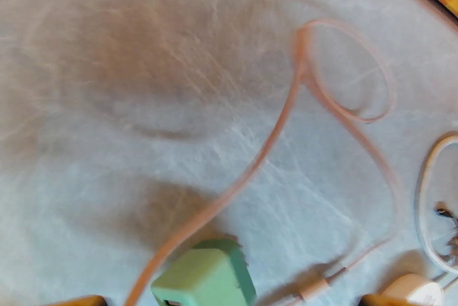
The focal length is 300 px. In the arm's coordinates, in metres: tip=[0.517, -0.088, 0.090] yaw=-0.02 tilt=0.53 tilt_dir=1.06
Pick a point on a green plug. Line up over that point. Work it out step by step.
Green plug: pixel (205, 292)
Spot straight below the gripper: (173, 241)
Error right in the image ≈ 0.008 m
Error up in the image ≈ -0.015 m
Image right, in the arm's axes = (cos(yaw), sin(yaw)) = (cos(-0.02), sin(-0.02)) = (1.000, -0.020)
Image up, in the arm's axes = (-sin(yaw), cos(yaw)) = (0.020, 1.000)
Move = error right × image right + error up × image up = 0.008 × (1.000, -0.020) + (-0.015) × (0.020, 1.000) = (0.008, -0.015) m
Target = tip + move = (0.517, -0.088) + (0.008, -0.015) = (0.525, -0.103) m
Distance to move = √(0.008² + (-0.015)²) = 0.017 m
Already lined up (within 0.02 m)? 0.017 < 0.02, so yes
